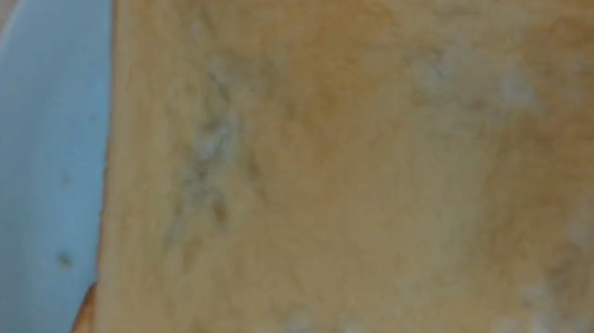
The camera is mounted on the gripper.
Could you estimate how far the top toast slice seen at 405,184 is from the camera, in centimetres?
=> 15.9 centimetres
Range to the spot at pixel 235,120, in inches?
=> 6.5 inches
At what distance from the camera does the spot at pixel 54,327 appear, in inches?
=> 8.2 inches
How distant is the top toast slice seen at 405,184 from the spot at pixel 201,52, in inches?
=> 1.9 inches
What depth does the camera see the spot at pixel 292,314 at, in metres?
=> 0.161 metres
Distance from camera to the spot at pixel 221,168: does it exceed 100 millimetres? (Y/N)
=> Y
